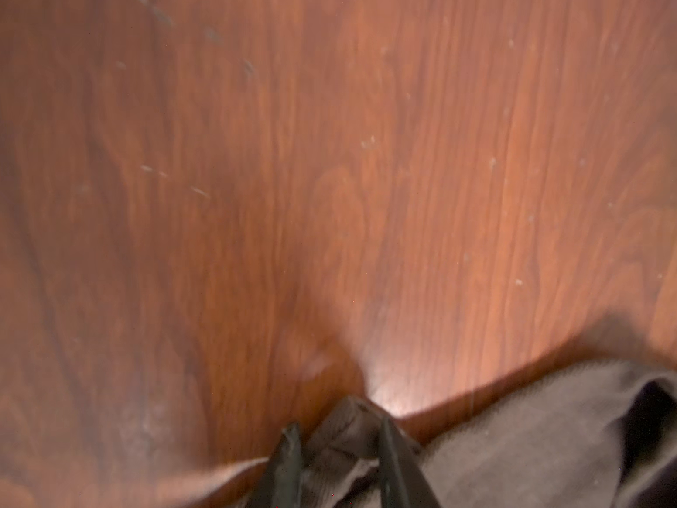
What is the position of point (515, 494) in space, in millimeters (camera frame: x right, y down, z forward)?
(72, 91, 114)

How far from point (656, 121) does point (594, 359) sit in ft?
0.308

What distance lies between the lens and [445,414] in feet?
0.356

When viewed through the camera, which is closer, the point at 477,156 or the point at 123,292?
the point at 123,292

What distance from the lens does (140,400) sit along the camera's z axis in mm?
81

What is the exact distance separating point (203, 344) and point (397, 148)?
0.257 ft

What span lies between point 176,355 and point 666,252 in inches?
7.80

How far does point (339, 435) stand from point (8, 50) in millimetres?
120

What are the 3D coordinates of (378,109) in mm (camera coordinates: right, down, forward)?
(12, -39, 87)

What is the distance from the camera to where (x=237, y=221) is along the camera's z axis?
8.1 cm

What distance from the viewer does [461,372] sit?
108 millimetres

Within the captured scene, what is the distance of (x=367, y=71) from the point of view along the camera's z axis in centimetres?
8.5

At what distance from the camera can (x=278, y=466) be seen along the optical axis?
71 millimetres

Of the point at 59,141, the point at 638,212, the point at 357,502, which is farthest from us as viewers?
the point at 638,212

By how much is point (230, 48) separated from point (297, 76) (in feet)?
0.057

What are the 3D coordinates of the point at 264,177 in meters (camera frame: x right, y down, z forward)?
(-0.020, -0.019, 0.082)

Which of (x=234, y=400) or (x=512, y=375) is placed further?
(x=512, y=375)

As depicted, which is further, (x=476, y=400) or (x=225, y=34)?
(x=476, y=400)

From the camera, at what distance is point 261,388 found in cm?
8.9

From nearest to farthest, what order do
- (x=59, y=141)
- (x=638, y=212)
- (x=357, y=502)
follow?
(x=59, y=141) → (x=357, y=502) → (x=638, y=212)

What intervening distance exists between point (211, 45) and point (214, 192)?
3.3 cm

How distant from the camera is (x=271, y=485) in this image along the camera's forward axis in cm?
6.5

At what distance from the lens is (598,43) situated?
0.104 m
